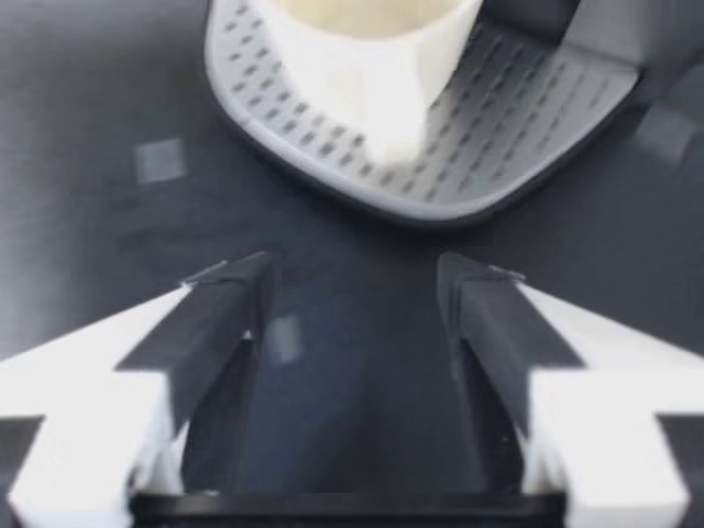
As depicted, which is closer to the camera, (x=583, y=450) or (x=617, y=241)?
(x=583, y=450)

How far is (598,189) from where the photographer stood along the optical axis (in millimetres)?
306

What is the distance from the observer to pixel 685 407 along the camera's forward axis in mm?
64

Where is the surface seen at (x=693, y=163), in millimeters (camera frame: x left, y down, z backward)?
(-151, -49, -307)

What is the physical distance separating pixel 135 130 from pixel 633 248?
8.92 inches

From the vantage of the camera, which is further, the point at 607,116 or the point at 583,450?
the point at 607,116

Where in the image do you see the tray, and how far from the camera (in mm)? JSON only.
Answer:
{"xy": [517, 144], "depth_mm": 274}

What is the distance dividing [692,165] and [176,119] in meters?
0.231

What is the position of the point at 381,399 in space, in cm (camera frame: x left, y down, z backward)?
(-1.3, 5.2, -29.1)

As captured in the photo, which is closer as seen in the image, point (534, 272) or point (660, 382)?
point (660, 382)

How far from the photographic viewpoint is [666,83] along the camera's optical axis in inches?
11.54

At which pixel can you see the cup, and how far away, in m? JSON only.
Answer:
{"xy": [374, 66], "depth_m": 0.203}

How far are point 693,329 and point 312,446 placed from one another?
16.6cm

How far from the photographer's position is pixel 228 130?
318 millimetres

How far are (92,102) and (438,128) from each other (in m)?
0.162

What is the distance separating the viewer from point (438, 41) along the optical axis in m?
0.210

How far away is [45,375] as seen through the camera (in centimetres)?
7.1

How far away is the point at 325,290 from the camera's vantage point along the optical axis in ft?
0.989

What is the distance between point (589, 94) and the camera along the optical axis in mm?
283
